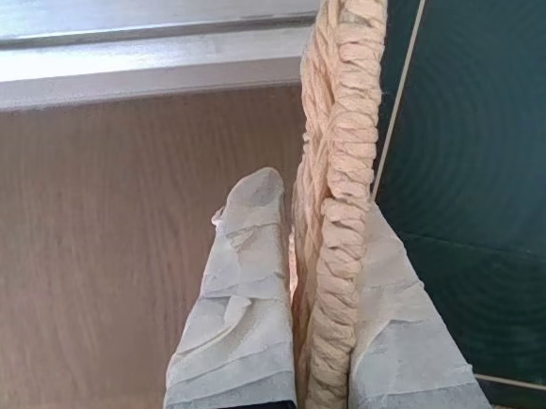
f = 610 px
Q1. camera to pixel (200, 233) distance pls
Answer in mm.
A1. 495mm

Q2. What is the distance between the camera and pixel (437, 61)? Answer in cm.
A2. 17.1cm

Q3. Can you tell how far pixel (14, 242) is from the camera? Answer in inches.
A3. 18.5in

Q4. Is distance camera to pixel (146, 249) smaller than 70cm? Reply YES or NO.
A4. YES

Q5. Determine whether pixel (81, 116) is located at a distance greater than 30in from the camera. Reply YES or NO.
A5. NO

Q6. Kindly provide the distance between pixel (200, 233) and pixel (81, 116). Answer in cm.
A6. 13.1cm

